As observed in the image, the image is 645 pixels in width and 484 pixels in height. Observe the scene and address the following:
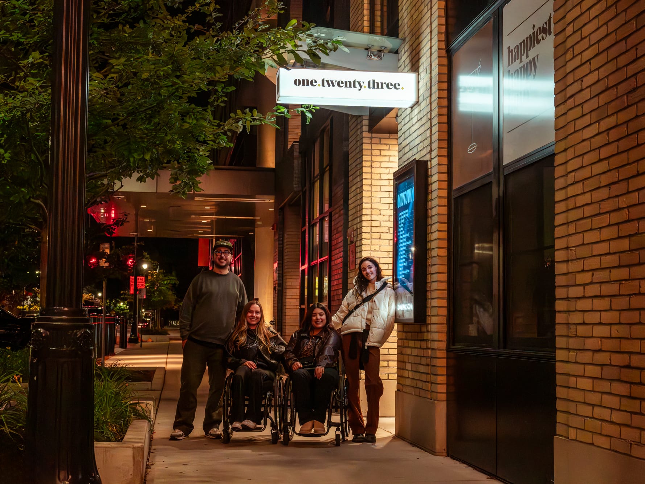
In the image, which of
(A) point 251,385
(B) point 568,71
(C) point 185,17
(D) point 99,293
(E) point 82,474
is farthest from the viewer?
(D) point 99,293

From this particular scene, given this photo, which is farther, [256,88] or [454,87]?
[256,88]

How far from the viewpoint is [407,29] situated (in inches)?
377

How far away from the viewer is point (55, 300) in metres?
4.52

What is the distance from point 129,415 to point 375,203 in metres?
5.17

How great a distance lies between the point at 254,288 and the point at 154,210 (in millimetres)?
5531

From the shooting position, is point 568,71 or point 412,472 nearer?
point 568,71

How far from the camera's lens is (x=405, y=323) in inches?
342

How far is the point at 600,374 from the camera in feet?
15.4

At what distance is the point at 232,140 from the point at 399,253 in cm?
2756

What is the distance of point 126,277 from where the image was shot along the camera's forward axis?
4184 cm

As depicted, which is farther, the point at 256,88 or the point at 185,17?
the point at 256,88

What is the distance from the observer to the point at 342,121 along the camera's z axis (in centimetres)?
1300

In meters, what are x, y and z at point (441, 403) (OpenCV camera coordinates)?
(1.18, 1.61, 7.81)

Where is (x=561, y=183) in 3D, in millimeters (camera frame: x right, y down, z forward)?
(1609, -391, 5319)

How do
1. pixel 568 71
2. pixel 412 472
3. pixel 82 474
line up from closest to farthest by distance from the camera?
pixel 82 474, pixel 568 71, pixel 412 472

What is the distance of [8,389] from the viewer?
6.51m

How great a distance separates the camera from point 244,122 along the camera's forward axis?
33.0ft

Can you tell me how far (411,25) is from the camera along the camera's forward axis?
942cm

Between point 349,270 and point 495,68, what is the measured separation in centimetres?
535

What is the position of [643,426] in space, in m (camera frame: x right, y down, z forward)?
(1.72, 0.99, 4.24)

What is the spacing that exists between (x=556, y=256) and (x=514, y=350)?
1.26 meters

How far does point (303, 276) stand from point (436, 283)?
10.2 meters
